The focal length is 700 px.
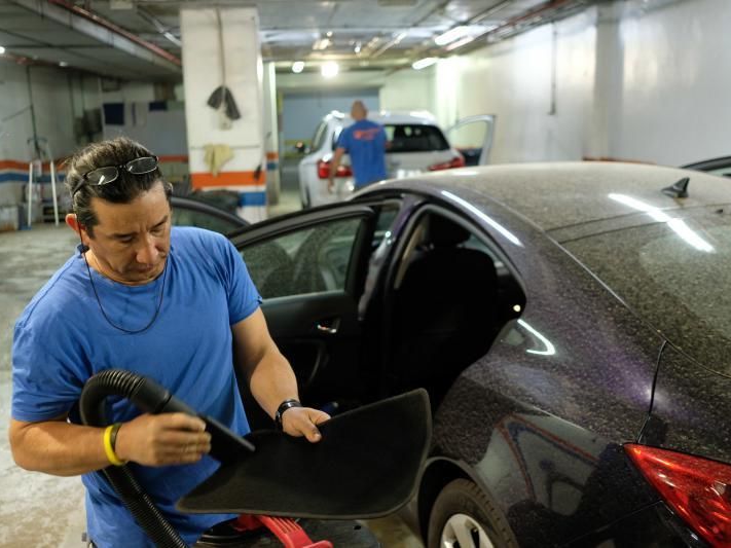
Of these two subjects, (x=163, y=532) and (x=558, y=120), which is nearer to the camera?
(x=163, y=532)

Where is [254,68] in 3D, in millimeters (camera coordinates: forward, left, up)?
(8717, 1386, 2567)

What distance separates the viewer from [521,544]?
1.73 metres

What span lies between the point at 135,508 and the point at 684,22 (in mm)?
8590

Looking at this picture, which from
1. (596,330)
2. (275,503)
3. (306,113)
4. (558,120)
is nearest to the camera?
(275,503)

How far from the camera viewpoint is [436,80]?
19.9m

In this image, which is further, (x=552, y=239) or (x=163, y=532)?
(x=552, y=239)

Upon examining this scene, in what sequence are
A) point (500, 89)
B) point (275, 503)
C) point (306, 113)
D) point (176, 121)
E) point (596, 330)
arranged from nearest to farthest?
point (275, 503), point (596, 330), point (500, 89), point (176, 121), point (306, 113)

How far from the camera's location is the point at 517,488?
1751 mm

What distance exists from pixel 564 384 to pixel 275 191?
1373cm

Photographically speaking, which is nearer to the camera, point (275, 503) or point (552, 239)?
point (275, 503)

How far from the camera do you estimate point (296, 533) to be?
4.73 ft

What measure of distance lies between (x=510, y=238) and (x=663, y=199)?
568mm

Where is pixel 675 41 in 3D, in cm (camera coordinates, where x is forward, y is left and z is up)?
(835, -370, 277)

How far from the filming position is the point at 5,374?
500 cm

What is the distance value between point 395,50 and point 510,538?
1470 cm

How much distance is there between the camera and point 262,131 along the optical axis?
9194 mm

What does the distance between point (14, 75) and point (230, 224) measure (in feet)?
40.7

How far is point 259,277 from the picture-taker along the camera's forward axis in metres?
3.45

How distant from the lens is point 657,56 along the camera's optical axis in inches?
348

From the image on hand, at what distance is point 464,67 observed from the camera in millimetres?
16922

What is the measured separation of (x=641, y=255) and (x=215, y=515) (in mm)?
1320

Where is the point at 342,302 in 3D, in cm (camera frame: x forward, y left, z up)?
(283, 9, -12)
